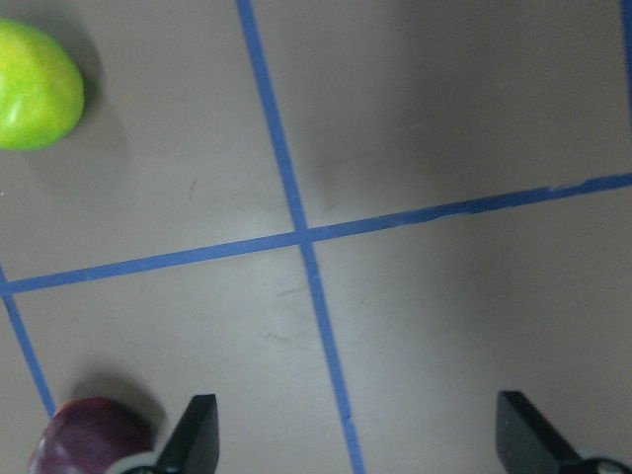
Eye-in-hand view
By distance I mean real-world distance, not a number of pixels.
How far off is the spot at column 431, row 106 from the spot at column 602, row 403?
26.3 cm.
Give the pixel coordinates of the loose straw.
Not found.
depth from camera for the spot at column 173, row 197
32.8 cm.
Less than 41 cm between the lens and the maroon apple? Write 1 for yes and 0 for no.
1
